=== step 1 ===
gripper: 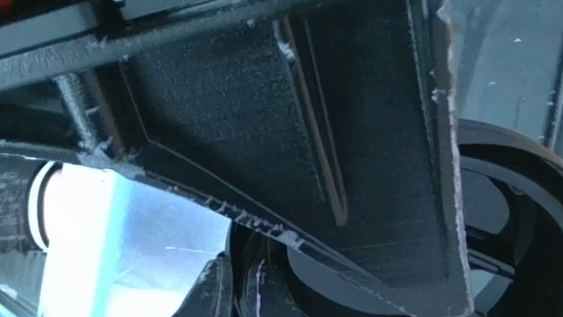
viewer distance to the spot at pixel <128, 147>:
4.0 in.
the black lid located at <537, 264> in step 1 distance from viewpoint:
5.6 in.
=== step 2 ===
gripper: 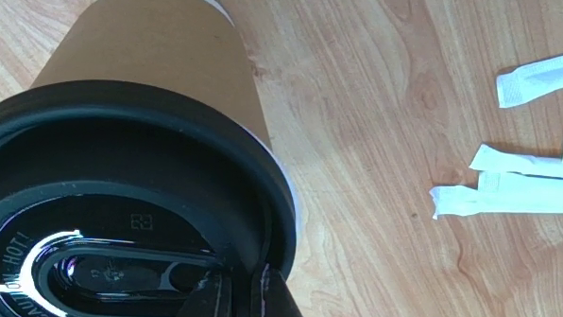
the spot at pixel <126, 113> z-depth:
4.9 in.
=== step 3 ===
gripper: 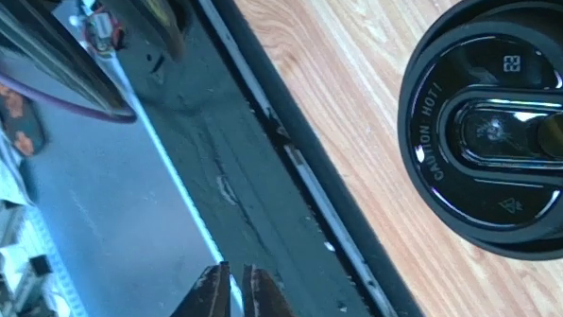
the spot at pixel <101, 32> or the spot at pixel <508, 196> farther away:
The spot at pixel <101, 32>.
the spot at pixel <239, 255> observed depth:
19.2 in.
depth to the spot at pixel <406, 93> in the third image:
8.6 in.
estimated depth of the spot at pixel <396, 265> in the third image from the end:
4.9 in.
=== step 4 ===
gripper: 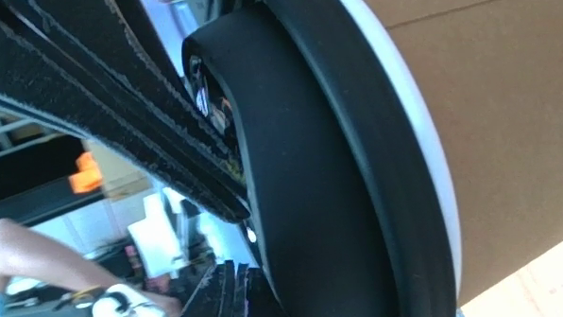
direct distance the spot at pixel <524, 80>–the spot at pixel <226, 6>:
2.2 in.
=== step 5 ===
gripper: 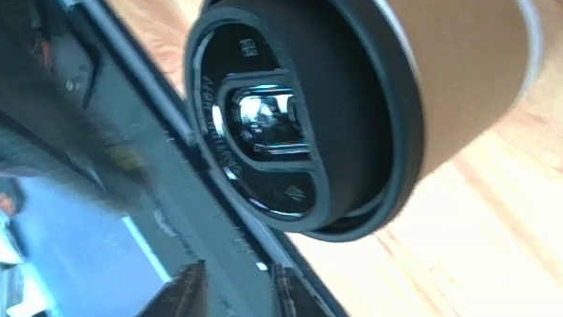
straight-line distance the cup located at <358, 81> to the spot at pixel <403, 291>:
7.2 in.
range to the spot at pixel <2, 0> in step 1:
3.7 in.
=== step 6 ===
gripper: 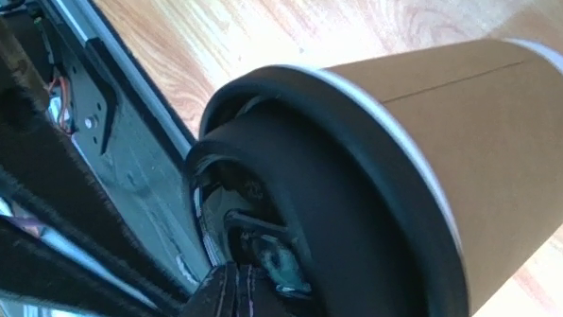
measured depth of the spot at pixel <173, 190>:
16.7 in.
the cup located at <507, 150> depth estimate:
5.6 in.
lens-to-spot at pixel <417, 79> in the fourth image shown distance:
3.8 in.
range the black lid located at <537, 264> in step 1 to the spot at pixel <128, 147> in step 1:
3.8 in.
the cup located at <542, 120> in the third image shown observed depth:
7.2 in.
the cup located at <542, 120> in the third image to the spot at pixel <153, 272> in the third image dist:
19.1 in.
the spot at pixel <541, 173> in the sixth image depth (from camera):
6.0 in.
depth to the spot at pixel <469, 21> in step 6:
8.3 in.
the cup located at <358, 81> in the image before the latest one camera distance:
6.1 in.
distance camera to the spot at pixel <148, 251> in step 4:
44.4 in.
